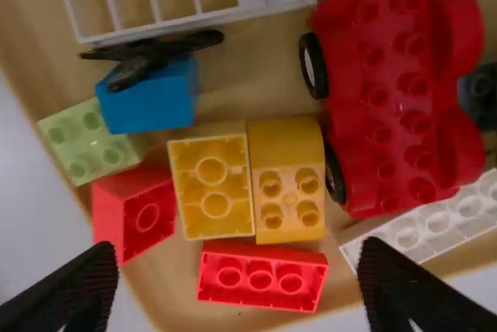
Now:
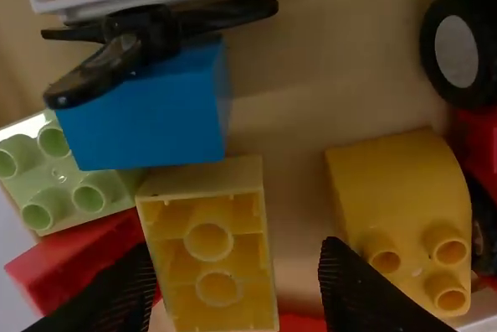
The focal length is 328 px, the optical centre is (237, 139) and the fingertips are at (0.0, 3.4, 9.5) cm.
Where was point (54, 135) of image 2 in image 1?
[92, 116]
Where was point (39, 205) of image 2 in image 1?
[79, 162]
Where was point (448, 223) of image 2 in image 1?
[310, 168]
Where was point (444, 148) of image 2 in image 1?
[313, 124]
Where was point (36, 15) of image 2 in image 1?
[78, 44]
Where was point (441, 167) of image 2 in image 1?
[307, 134]
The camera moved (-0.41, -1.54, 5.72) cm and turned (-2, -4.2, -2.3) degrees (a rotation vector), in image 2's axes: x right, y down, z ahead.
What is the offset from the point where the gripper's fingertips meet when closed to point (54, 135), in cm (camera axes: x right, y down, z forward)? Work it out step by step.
In image 1: (92, 116)
Lens distortion: small
Corrected for the turn = (92, 116) rotated by (2, 4.2, 2.3) degrees = (121, 100)
Parallax in x = 121 - 54 = 67 px
Pixels from centre = 121 - 237 = -116 px
Depth = (focal length × move right - pixels from centre × move ahead) / parallax = (328 × (-0.41) - (-116) × 5.72) / 67 = (-134.48 - (-663.52)) / 67 = 529.04 / 67 = 7.9 cm
Right of the camera = (x - centre x) × depth / focal length = (54 - 237) × 7.9 / 328 = -4.4 cm
Down from the camera = (y - centre y) × depth / focal length = (135 - 139) × 7.9 / 328 = -0.1 cm
From the fingertips = (right, down, depth) - fingertips = (-4.4, -0.1, 7.9) - (0.0, 3.4, 9.5) = (-4.4, -3.5, -1.6) cm
Between the fingers? no
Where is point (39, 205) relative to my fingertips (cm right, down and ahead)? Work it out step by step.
In image 1: (79, 162)
Lens distortion: small
Corrected for the turn = (79, 162) rotated by (2, 4.2, 2.3) degrees = (107, 144)
Parallax in x = 107 - 39 = 68 px
Pixels from centre = 107 - 237 = -130 px
Depth = (focal length × move right - pixels from centre × move ahead) / parallax = (328 × (-0.41) - (-130) × 5.72) / 68 = (-134.48 - (-743.6)) / 68 = 609.12 / 68 = 9.0 cm
Right of the camera = (x - centre x) × depth / focal length = (39 - 237) × 9.0 / 328 = -5.4 cm
Down from the camera = (y - centre y) × depth / focal length = (205 - 139) × 9.0 / 328 = 1.8 cm
From the fingertips = (right, down, depth) - fingertips = (-5.4, 1.8, 9.0) - (0.0, 3.4, 9.5) = (-5.4, -1.6, -0.5) cm
Between the fingers? no
